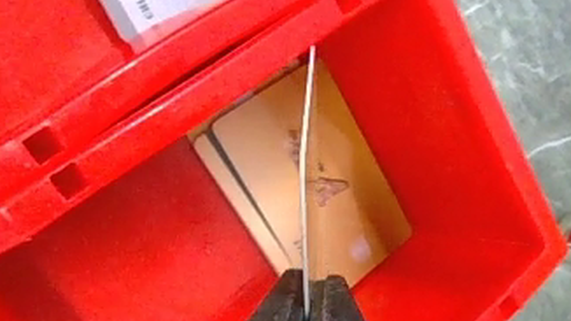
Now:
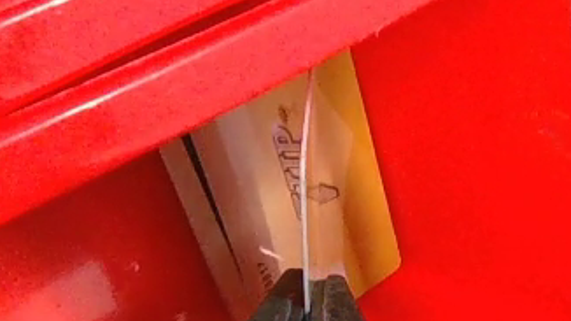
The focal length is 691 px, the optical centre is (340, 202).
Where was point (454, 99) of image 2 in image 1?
[401, 96]
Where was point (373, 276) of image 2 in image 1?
[393, 243]
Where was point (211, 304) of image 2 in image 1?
[267, 275]
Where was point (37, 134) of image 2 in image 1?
[110, 141]
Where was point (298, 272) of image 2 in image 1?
on the gripper
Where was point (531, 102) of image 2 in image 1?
[441, 85]
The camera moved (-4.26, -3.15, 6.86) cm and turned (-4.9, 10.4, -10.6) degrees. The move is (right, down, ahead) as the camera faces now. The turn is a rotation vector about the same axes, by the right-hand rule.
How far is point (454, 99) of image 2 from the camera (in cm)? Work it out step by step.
In image 1: (401, 96)
Lens distortion: small
Without the rotation = (401, 96) rotated by (4.9, -10.4, 10.6) degrees = (300, 37)
Disparity in x = 300 - 454 = -154 px
Pixels from centre = 300 - 340 = -40 px
Depth = (focal length * move right - pixels from centre * move ahead) / disparity = (691 * (-4.26) - (-40) * 6.86) / (-154) = (-2943.66 - (-274.4)) / (-154) = -2669.26 / (-154) = 17.3 cm
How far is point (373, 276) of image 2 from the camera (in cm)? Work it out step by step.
In image 1: (393, 243)
Lens distortion: small
Without the rotation = (393, 243) rotated by (4.9, -10.4, 10.6) degrees = (265, 182)
Disparity in x = 265 - 373 = -108 px
Pixels from centre = 265 - 340 = -75 px
Depth = (focal length * move right - pixels from centre * move ahead) / disparity = (691 * (-4.26) - (-75) * 6.86) / (-108) = (-2943.66 - (-514.5)) / (-108) = -2429.16 / (-108) = 22.5 cm
